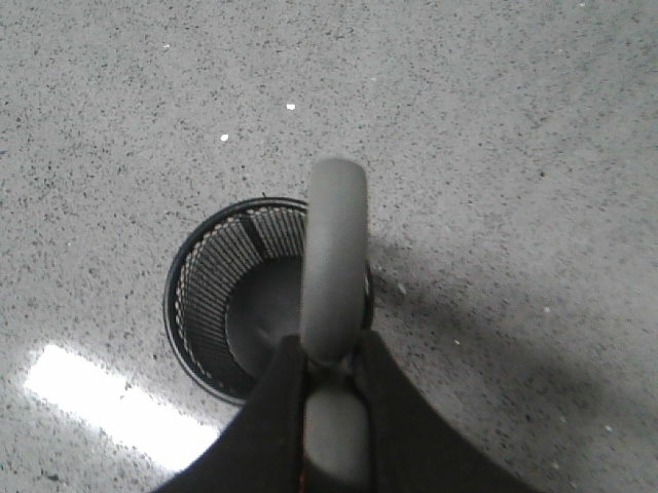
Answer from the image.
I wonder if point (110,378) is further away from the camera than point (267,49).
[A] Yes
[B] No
[B] No
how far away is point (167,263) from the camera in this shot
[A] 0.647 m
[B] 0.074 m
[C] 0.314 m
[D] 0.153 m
[C] 0.314 m
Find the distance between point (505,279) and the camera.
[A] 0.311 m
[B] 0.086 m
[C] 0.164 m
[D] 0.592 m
[A] 0.311 m
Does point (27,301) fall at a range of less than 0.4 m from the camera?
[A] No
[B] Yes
[B] Yes
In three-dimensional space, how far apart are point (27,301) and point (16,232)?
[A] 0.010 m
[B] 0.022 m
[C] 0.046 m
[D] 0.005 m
[C] 0.046 m
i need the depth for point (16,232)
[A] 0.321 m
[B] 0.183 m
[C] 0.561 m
[A] 0.321 m
